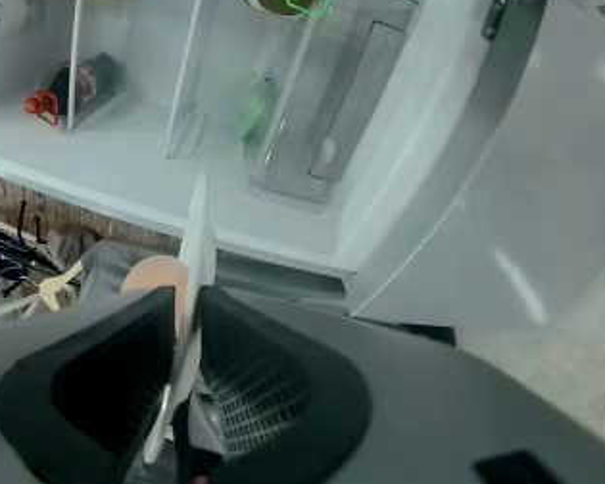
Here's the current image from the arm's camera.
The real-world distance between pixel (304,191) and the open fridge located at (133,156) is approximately 31.3 centimeters.
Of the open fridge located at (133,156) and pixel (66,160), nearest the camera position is pixel (66,160).
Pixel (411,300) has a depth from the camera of 47.1 centimeters.
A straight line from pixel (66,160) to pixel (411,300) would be 58.5 centimeters long.
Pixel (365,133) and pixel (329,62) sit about 13.1 centimeters from each other.
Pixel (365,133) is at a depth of 46.5 centimeters.
